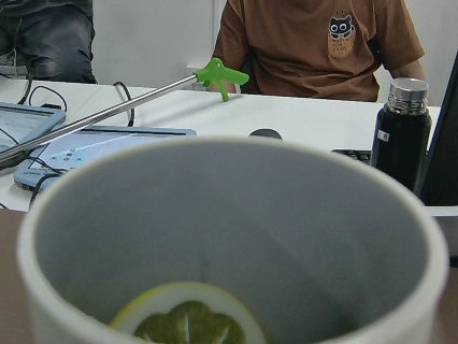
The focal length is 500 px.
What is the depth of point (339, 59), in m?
1.380
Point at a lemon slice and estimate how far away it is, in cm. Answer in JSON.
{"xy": [188, 315], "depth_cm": 16.6}
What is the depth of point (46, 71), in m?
1.396
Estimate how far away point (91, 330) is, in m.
0.097
